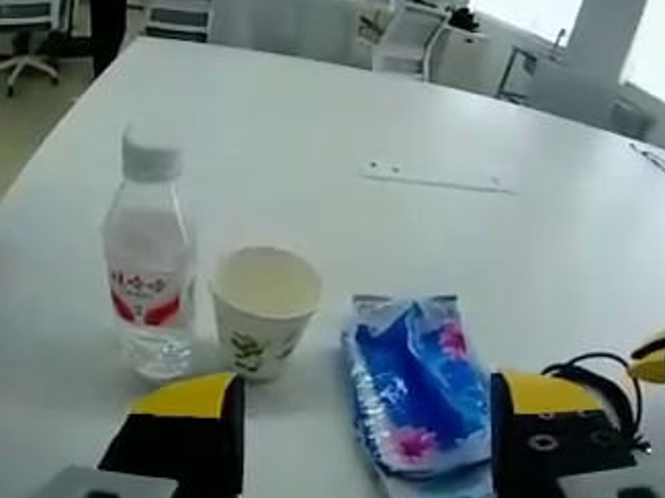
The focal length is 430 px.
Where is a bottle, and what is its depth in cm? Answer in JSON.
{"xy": [148, 244], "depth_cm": 20.3}
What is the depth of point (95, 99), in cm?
59.5
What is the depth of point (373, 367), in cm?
30.1
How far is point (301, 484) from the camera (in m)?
0.227
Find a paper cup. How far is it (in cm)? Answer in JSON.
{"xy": [267, 289], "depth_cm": 28.6}
